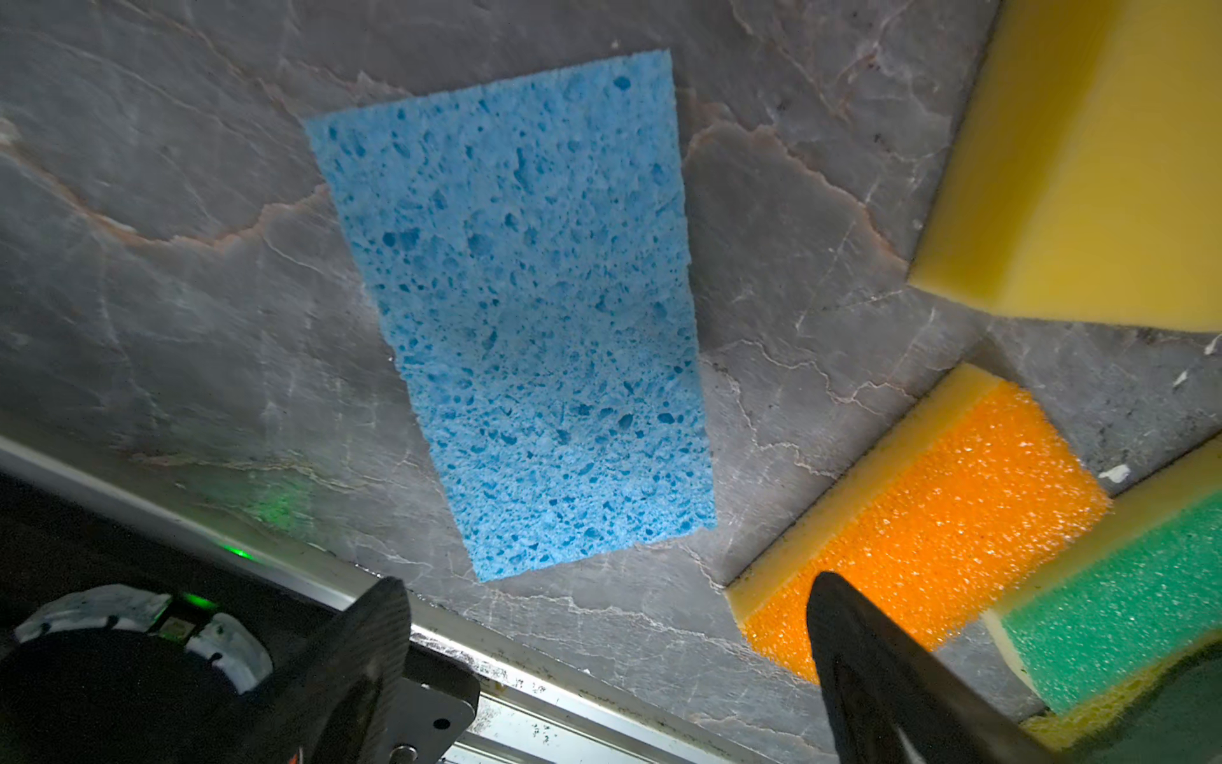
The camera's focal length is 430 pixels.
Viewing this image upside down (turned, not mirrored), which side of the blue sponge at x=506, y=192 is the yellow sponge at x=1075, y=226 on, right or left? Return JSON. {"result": "left"}
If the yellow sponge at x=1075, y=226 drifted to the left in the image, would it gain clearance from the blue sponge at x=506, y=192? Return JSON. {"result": "no"}
